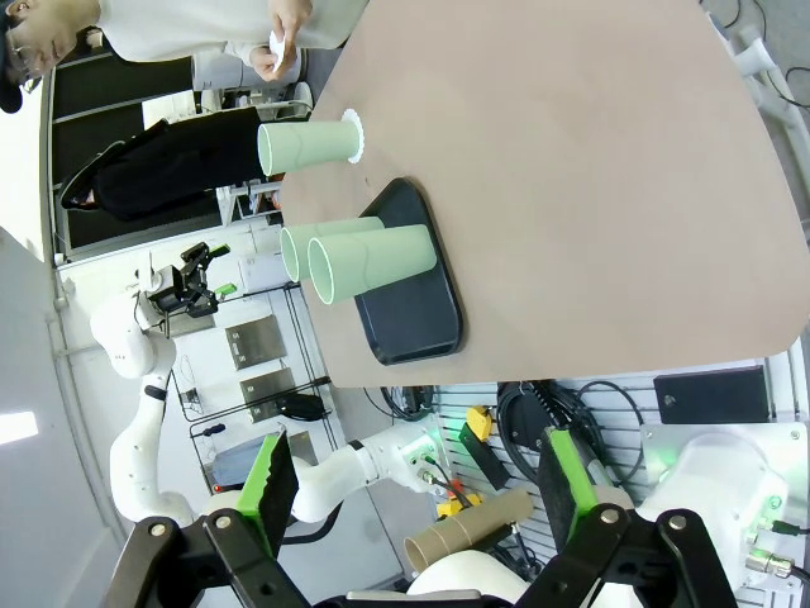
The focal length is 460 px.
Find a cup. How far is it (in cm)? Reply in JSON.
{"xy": [349, 265], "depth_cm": 54.6}
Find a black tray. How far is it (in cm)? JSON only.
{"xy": [411, 316], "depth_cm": 73.1}
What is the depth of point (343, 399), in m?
4.210
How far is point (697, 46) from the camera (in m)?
0.240
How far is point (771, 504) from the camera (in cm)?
35.2
